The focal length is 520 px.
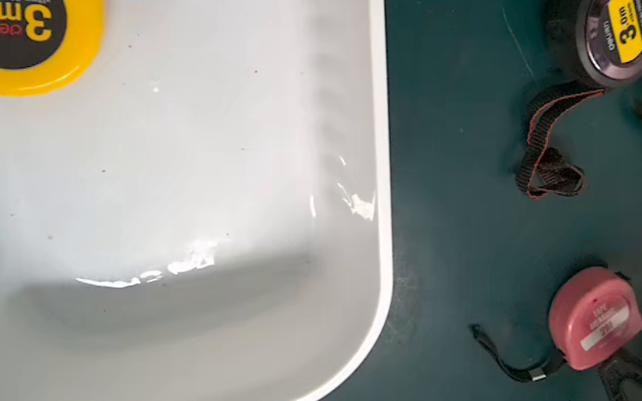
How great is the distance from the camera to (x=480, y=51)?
26.4 cm

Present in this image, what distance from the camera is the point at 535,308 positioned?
1.091ft

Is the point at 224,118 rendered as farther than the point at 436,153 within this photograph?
No

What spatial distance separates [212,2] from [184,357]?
0.15 meters

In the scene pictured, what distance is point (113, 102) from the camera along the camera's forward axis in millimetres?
230

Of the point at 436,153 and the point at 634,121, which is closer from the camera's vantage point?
the point at 436,153

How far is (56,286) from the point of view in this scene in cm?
25.0

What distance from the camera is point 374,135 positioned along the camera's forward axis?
0.638 ft

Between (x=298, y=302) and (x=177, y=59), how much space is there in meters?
0.12

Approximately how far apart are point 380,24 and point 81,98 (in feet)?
0.42

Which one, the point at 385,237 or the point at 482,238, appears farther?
the point at 482,238

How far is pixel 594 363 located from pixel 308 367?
0.691ft

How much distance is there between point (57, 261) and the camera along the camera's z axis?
0.25 meters

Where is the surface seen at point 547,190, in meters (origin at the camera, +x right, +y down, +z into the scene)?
(0.131, -0.006, 0.285)

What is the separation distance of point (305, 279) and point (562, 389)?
0.722ft

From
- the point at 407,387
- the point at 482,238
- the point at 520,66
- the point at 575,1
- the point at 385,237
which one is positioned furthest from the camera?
the point at 407,387

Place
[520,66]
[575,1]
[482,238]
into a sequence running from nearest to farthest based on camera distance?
[575,1], [520,66], [482,238]

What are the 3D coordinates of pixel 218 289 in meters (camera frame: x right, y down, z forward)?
(-0.047, 0.039, 0.267)

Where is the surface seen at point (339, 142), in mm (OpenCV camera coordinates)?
(10, -25, 231)

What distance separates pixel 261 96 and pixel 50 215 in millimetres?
100

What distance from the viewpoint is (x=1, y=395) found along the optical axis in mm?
219

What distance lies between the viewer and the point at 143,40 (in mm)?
225

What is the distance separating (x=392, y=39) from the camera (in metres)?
0.25
